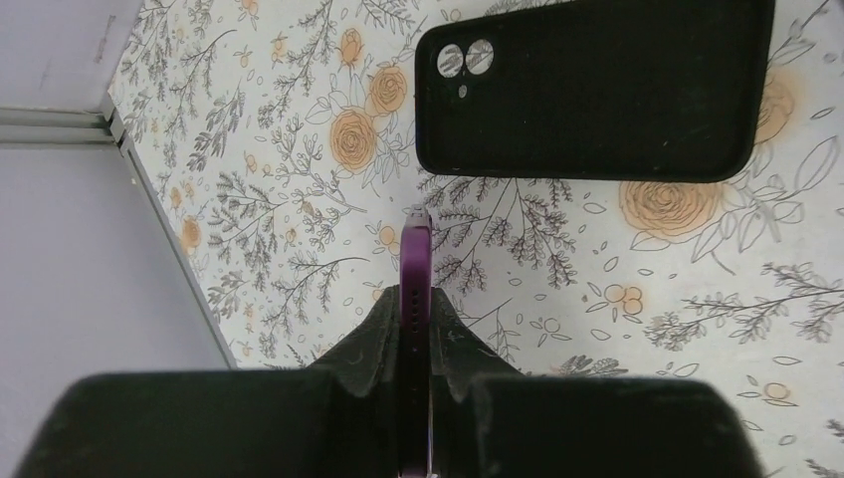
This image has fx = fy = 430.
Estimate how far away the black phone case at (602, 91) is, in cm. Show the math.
Actual size ~ 15.2 cm
Edges: (415, 91), (762, 91)
Apparent size = 762 - 415 = 347 px
Distance from the camera = focal length * actual size / apparent size = 430 * 15.2 / 347 = 18.8 cm
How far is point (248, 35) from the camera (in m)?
0.31
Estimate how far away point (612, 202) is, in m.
0.20
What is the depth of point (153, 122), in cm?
40.5
